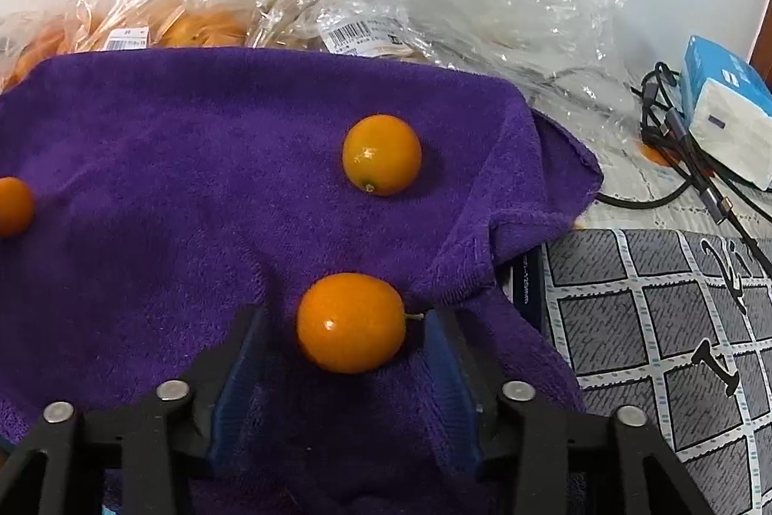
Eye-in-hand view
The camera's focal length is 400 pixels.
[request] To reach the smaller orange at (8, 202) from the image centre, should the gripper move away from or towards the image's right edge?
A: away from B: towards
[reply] A
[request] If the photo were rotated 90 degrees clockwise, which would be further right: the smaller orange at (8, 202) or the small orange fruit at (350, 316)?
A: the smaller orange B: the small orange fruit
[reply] A
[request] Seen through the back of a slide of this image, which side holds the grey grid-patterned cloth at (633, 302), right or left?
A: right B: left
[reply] B
